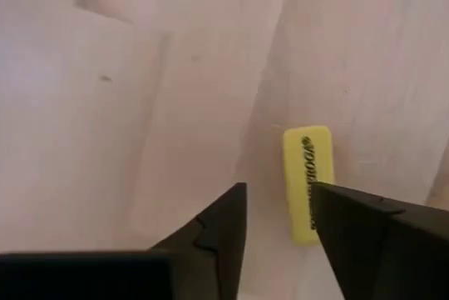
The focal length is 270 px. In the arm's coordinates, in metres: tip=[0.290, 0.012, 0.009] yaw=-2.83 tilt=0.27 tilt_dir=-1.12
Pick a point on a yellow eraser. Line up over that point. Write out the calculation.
Yellow eraser: pixel (308, 159)
Spot straight below the gripper: (281, 187)
Error right in the picture ≈ 0.012 m
Error up in the picture ≈ 0.013 m
Picture right, in the arm's axes = (cos(yaw), sin(yaw)) = (cos(-2.83), sin(-2.83)) = (-0.952, -0.307)
Picture up, in the arm's axes = (-sin(yaw), cos(yaw)) = (0.307, -0.952)
Move = error right × picture right + error up × picture up = 0.012 × (-0.952, -0.307) + 0.013 × (0.307, -0.952) = (-0.007, -0.016) m
Target = tip + move = (0.290, 0.012) + (-0.007, -0.016) = (0.283, -0.004) m
Distance to move = √((-0.007)² + (-0.016)²) = 0.017 m
Lined up to begin with (within 0.02 m)? 0.017 < 0.02, so yes
